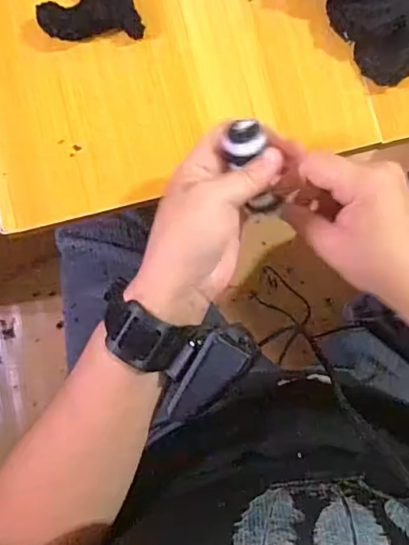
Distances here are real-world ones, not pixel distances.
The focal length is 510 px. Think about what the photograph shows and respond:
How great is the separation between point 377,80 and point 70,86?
0.240 m

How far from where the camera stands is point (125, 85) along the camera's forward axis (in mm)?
410

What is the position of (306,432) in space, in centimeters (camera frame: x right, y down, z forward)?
(7.5, 11.6, 36.5)

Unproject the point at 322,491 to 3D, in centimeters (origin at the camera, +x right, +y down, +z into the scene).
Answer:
(6.0, 11.1, 25.4)

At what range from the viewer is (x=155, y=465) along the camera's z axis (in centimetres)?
36.0

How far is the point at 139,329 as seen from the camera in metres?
0.309

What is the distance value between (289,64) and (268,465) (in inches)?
11.86

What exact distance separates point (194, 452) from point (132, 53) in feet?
1.015

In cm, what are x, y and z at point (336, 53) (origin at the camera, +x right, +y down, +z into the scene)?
(10.3, -17.0, 39.4)

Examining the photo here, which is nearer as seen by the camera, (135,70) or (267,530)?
(267,530)

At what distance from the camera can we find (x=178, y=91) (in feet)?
1.325

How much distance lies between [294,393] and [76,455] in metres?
0.170

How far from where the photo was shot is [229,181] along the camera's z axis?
12.08 inches

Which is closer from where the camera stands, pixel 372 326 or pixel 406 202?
pixel 406 202

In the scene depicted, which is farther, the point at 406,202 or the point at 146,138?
the point at 146,138

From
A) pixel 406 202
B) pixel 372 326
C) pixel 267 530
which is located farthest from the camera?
pixel 372 326

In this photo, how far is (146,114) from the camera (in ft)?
1.327

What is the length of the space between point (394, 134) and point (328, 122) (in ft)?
0.168

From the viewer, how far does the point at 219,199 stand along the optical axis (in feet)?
0.989

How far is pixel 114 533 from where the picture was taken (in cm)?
32.0

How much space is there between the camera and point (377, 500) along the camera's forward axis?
0.242m

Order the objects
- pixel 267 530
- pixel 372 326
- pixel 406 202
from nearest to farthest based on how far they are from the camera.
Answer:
pixel 267 530
pixel 406 202
pixel 372 326

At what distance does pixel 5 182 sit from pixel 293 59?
0.791 feet
